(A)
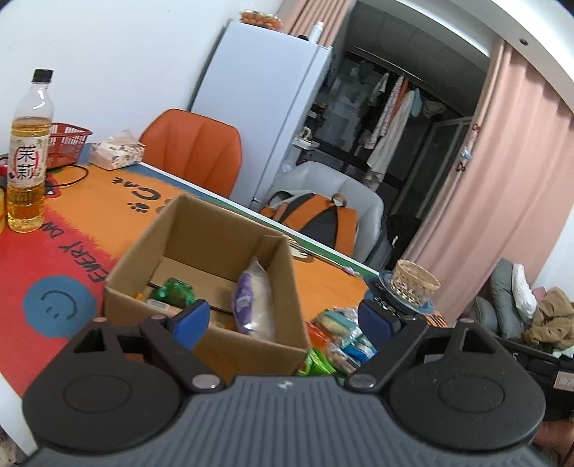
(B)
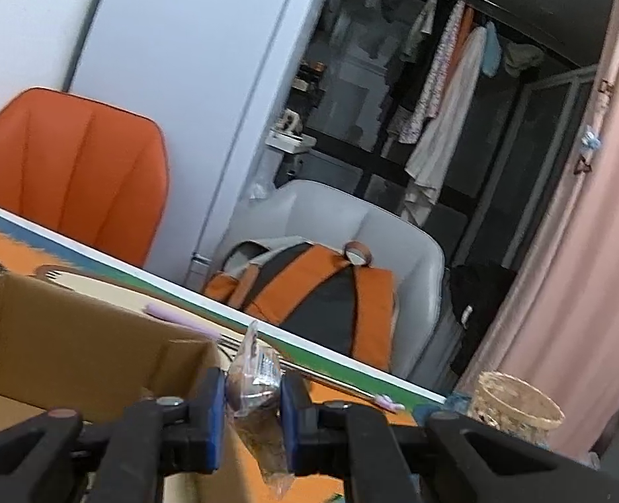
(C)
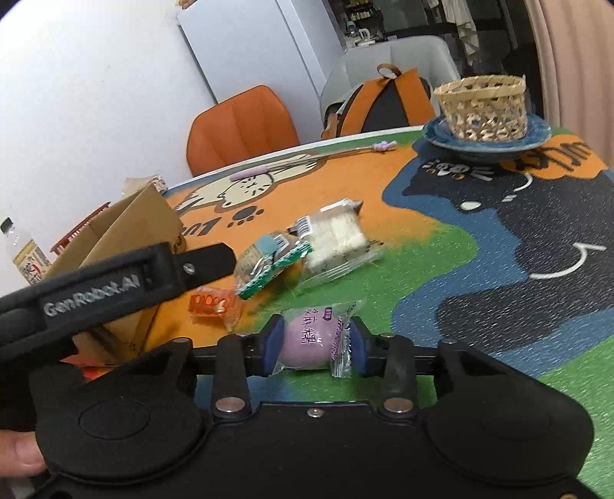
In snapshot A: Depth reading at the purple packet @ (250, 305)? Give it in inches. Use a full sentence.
The purple packet @ (250, 305) has a depth from the camera of 10.8in.
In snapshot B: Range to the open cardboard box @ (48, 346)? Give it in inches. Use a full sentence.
In camera coordinates, the open cardboard box @ (48, 346) has a depth of 11.6in.
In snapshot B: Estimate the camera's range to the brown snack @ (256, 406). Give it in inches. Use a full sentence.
The brown snack @ (256, 406) has a depth from the camera of 5.2in.
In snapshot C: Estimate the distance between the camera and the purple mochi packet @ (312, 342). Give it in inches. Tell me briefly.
The depth of the purple mochi packet @ (312, 342) is 5.1in.
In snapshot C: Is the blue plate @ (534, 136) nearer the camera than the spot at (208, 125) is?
yes
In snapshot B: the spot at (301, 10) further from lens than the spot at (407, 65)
no
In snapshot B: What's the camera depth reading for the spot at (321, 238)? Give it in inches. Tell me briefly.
The scene depth at the spot at (321, 238) is 40.9in.
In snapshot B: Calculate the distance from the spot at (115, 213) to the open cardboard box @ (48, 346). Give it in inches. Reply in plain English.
Straight-line distance, the spot at (115, 213) to the open cardboard box @ (48, 346): 33.1in.
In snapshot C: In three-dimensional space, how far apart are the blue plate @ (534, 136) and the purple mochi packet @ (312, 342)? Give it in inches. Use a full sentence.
The straight-line distance between the blue plate @ (534, 136) and the purple mochi packet @ (312, 342) is 11.8in.
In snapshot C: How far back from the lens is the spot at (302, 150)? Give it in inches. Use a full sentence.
The distance from the camera to the spot at (302, 150) is 19.9in.
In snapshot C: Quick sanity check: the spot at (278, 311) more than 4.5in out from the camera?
yes
